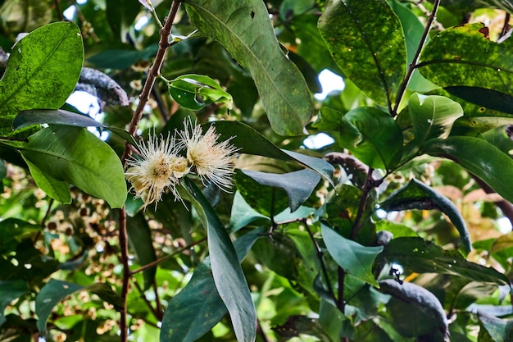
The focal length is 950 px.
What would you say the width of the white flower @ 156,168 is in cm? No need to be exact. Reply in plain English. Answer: I'd put it at 4cm.
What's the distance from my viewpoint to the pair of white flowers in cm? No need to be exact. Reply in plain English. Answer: Estimated at 51cm.
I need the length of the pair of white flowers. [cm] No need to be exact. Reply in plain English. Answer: About 6cm.
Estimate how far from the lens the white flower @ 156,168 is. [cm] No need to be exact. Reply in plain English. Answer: Close to 50cm.
